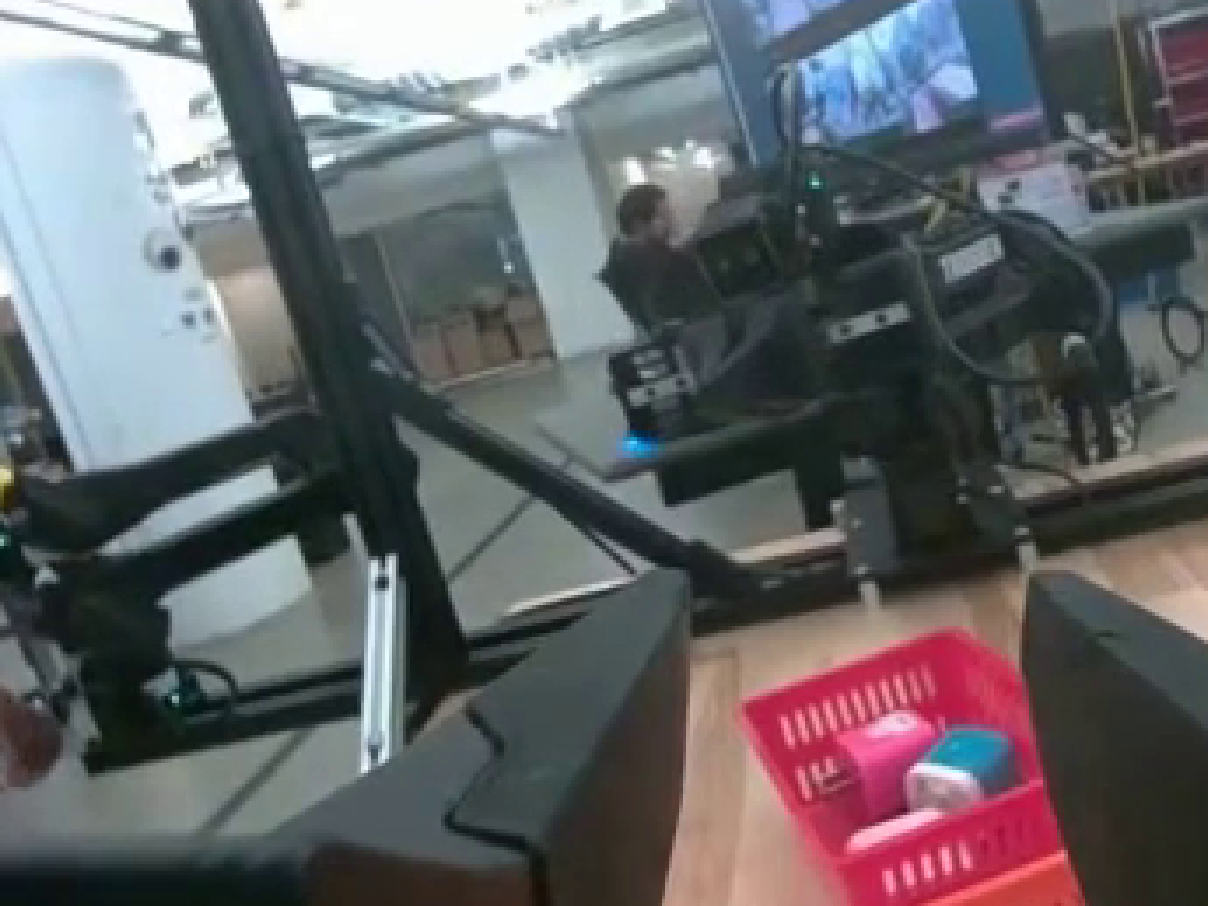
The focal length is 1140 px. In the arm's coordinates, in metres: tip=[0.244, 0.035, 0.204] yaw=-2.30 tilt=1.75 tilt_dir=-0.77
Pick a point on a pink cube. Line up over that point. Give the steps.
Pink cube: pixel (863, 753)
Where the gripper would land: below the picture
Error right in the picture ~ -0.007 m
Error up in the picture ~ 0.355 m
Picture right, in the arm's axes = (cos(yaw), sin(yaw)) = (cos(-2.30), sin(-2.30)) = (-0.666, -0.746)
Picture up, in the arm's axes = (-sin(yaw), cos(yaw)) = (0.746, -0.666)
Move = error right * picture right + error up * picture up = -0.007 * (-0.666, -0.746) + 0.355 * (0.746, -0.666) = (0.269, -0.231) m
Goal = tip + move = (0.244, 0.035) + (0.269, -0.231) = (0.513, -0.196) m
Length of the move = sqrt(0.269**2 + (-0.231)**2) = 0.355 m
Lined up to begin with (within 0.02 m)? 0.355 >= 0.02, so no
